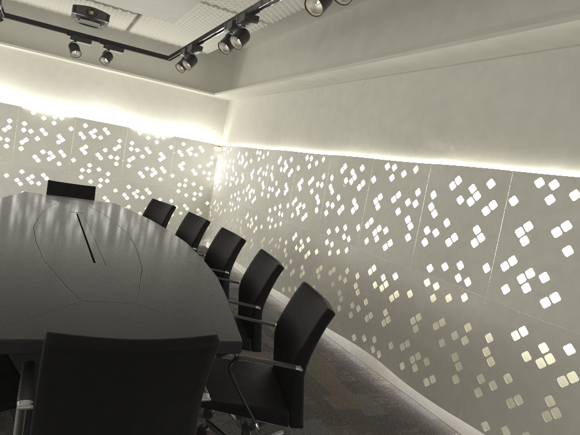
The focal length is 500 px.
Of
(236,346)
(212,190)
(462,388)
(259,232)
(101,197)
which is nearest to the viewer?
(236,346)

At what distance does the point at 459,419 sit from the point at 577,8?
215 centimetres

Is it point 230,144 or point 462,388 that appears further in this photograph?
point 230,144

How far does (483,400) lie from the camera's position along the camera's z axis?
2497mm

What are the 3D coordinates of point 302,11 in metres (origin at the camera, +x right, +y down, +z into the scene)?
(0.11, -1.88, 4.59)

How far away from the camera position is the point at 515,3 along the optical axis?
2697 mm

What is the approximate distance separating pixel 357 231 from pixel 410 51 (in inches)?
50.8

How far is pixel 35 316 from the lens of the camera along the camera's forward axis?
4.85 feet

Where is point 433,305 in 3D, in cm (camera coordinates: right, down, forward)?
(82, 51, 289)

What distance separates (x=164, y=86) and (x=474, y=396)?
17.5ft

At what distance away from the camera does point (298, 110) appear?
193 inches

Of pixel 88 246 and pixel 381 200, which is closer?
pixel 88 246

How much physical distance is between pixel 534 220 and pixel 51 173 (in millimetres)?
5323

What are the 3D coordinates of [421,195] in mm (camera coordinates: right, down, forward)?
(803, -137, 3076)

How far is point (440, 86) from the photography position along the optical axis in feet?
10.3

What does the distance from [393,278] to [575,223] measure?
4.01ft

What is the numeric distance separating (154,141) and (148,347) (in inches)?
217

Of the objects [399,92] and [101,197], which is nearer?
[399,92]

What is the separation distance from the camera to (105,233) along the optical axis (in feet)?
9.83

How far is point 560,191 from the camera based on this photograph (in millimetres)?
2275

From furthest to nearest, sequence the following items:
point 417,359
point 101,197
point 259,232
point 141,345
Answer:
point 101,197
point 259,232
point 417,359
point 141,345

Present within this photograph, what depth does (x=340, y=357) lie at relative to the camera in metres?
3.52

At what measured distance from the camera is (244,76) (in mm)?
6394
